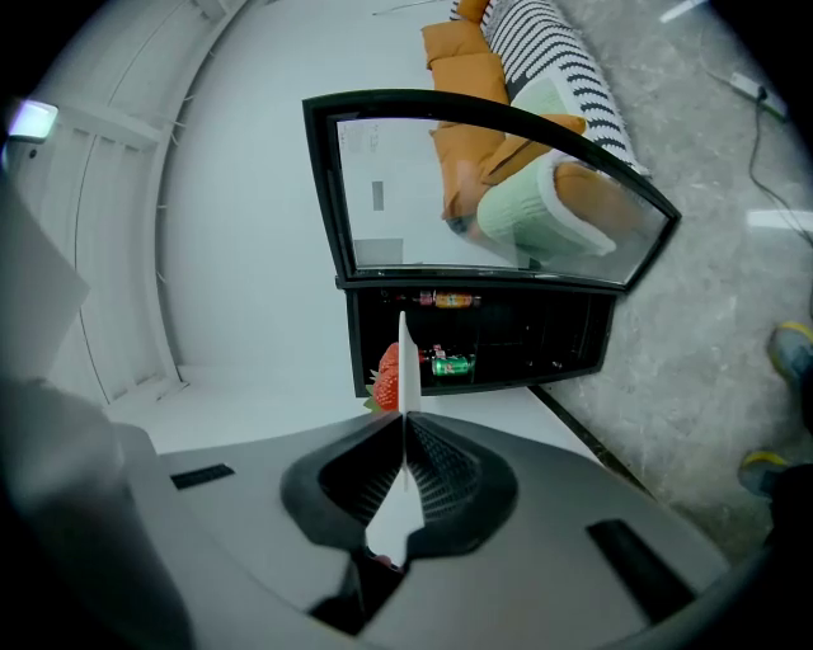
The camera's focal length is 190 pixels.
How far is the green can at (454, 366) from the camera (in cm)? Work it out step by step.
Actual span ≈ 13.5 cm
Edges: (432, 366), (471, 366)
Span in the image = 471 - 432 = 39 px
Depth = focal length * actual span / span in the image = 190 * 13.5 / 39 = 65.8 cm
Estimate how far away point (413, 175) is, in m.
0.306
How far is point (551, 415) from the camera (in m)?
0.796
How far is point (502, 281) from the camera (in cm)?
46.4
